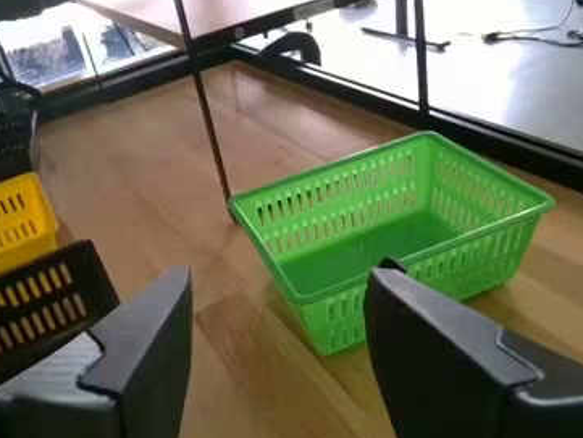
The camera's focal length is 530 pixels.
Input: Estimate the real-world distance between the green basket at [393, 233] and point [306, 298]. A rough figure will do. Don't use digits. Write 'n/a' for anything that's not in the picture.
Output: Fourteen centimetres.
